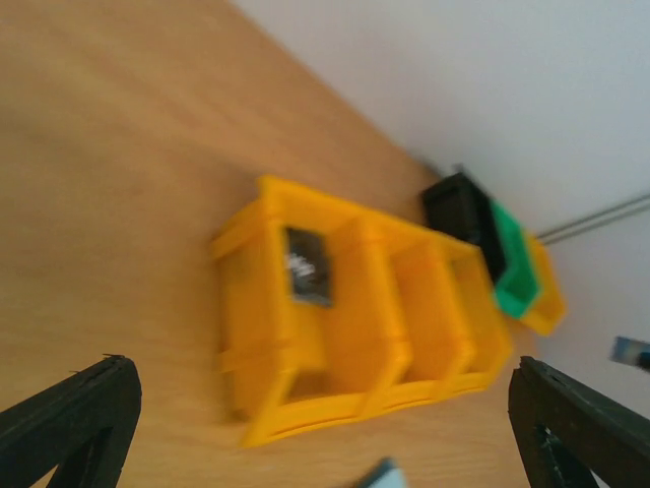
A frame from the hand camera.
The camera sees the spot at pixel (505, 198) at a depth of 802mm.
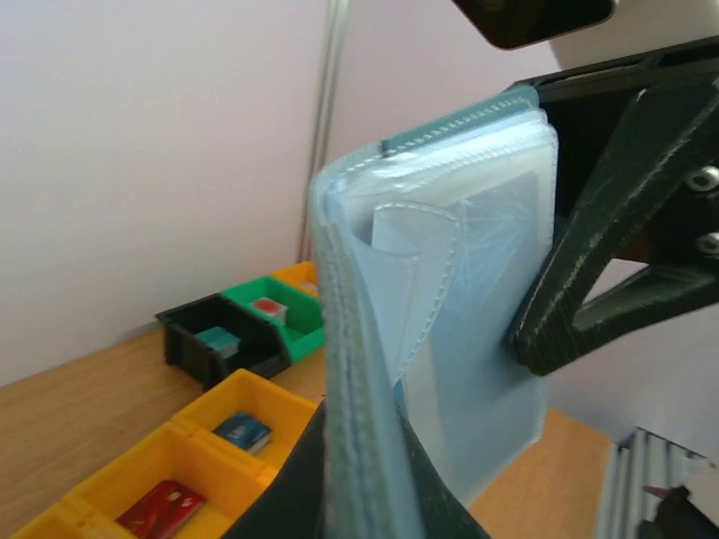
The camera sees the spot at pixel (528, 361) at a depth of 112mm.
